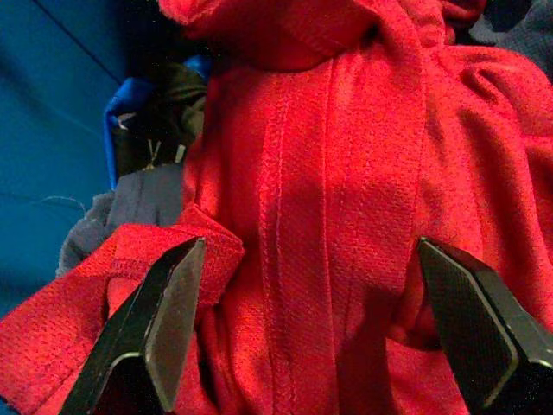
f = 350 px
* **the spot at pixel (324, 329) z distance from camera:** 11.4 centimetres
* **red garment pixel:** (346, 173)
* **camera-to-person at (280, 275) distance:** not in this picture
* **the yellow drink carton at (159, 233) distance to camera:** not in view
